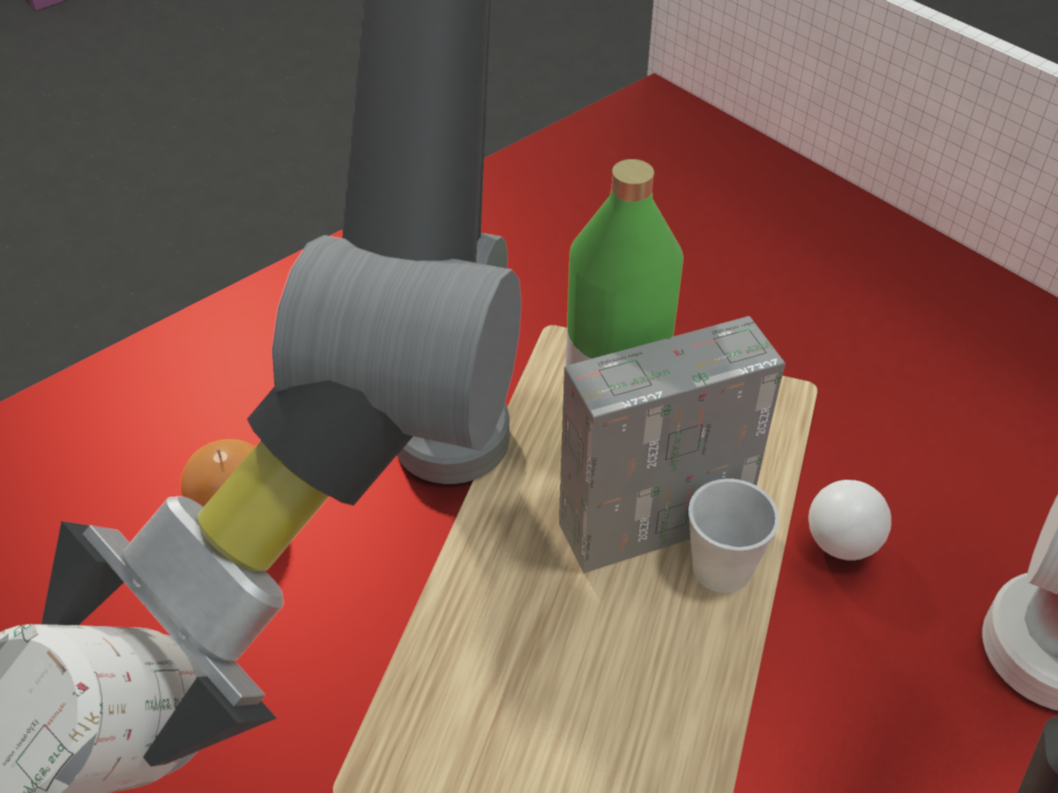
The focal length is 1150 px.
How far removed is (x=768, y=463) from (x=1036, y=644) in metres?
0.272

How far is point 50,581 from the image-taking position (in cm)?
53.1

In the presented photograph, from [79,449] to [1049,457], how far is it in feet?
2.935

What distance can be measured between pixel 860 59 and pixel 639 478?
0.623m

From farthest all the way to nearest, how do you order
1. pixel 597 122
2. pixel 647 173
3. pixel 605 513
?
pixel 597 122
pixel 605 513
pixel 647 173

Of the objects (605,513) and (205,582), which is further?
(605,513)

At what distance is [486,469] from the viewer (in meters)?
1.034

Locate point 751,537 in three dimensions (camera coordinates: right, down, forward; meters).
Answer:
(0.186, 0.118, 0.962)

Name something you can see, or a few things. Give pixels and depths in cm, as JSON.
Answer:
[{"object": "box", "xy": [660, 436], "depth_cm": 87.3}, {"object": "ball", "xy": [850, 520], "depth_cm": 93.7}]

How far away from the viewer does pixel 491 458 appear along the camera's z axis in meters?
1.030

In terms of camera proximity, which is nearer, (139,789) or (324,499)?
(324,499)

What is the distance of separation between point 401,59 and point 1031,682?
671mm

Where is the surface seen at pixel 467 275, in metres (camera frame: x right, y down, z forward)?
(-0.026, -0.052, 0.490)

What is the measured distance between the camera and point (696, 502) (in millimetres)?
933

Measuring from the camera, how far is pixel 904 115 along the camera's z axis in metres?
1.250

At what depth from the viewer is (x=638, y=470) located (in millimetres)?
893

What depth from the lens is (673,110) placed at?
145.5cm

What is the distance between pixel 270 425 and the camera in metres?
0.495
